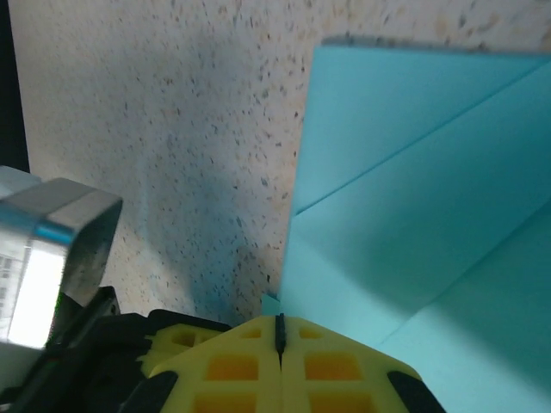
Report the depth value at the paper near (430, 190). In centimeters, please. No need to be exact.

9

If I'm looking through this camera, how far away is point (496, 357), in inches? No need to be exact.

3

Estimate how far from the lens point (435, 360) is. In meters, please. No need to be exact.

0.10

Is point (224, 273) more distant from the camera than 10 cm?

Yes

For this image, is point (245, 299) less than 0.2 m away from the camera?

Yes

